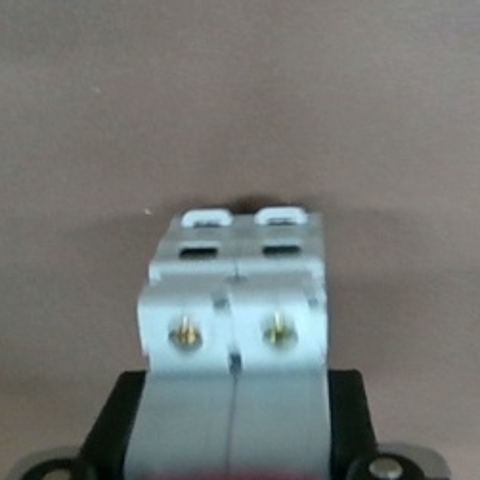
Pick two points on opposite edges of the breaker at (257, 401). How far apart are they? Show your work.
True size ~ 3.4 cm
Edge pixels: (140, 401), (327, 401)
Size in the image = 327 - 140 = 187 px
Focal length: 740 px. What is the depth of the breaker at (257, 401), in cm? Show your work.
Depth = focal length * true size / size in the image = 740 * 3.4 / 187 = 13.5 cm
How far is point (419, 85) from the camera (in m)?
0.175
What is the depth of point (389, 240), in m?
0.186
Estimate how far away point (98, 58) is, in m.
0.174
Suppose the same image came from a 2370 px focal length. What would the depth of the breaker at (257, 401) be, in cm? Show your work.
Depth = focal length * true size / size in the image = 2370 * 3.4 / 187 = 43.1 cm
